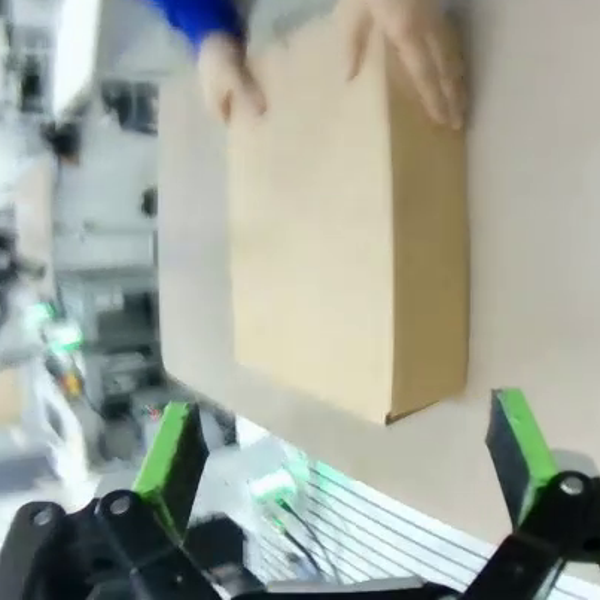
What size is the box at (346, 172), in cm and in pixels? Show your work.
Actual size ≈ 32.2 cm
Endpoints: (342, 37), (354, 413)
Apparent size = √((354 - 342)² + (413 - 37)²) = 376 px
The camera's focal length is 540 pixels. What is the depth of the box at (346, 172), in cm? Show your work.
Distance = focal length × actual size / apparent size = 540 × 32.2 / 376 = 46.2 cm
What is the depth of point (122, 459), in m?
2.242
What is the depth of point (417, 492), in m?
0.528
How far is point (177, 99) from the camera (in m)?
0.951
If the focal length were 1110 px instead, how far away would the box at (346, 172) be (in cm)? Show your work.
Distance = focal length × actual size / apparent size = 1110 × 32.2 / 376 = 95.1 cm
